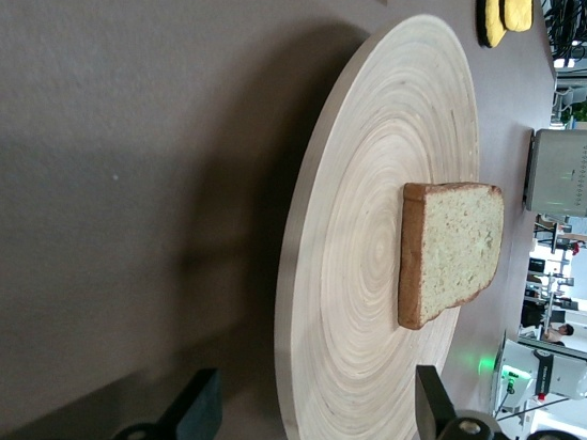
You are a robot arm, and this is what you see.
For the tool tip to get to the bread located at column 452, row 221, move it 10 cm right, 5 cm up and 19 cm forward.
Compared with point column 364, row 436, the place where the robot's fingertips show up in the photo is higher.
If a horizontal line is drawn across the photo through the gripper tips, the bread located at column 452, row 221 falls above it.
